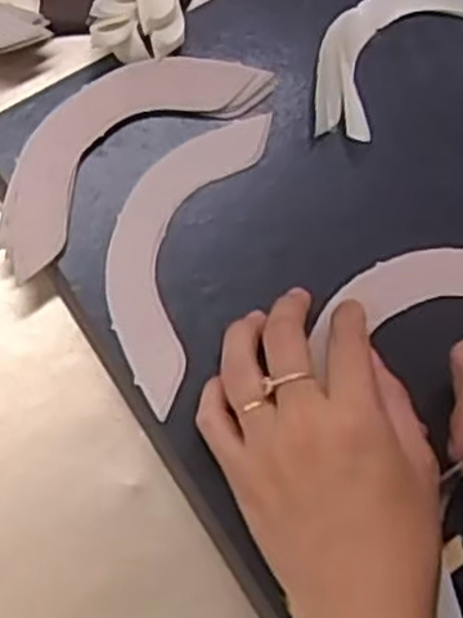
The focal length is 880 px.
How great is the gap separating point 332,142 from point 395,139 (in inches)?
1.35

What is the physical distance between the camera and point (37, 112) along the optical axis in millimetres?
450

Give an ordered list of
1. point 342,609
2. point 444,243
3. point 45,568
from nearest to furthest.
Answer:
point 342,609, point 45,568, point 444,243

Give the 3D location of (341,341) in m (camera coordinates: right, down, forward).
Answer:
(0.047, 0.012, 0.403)

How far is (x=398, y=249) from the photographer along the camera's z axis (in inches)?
18.22

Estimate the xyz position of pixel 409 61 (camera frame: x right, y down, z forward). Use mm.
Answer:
(99, -138, 491)

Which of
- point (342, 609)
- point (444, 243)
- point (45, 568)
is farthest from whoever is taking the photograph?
point (444, 243)

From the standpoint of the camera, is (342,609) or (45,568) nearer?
(342,609)

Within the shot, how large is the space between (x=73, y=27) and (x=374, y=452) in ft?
0.924

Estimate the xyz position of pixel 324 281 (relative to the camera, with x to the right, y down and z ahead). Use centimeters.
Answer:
(4.6, -1.5, 45.5)

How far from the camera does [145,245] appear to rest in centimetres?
44.1

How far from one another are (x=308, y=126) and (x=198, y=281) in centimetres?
10.8

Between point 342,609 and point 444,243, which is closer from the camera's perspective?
point 342,609

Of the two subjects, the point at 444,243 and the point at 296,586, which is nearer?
the point at 296,586

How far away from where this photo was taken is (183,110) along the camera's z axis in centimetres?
46.0

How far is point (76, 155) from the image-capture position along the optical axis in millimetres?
445

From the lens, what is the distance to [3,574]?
420 millimetres

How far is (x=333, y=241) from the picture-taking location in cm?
46.0

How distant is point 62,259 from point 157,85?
0.107 metres

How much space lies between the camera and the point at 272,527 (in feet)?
1.285

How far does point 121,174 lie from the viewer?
0.447 meters

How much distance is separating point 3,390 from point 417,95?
10.56 inches

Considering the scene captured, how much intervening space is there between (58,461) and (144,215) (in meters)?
0.125
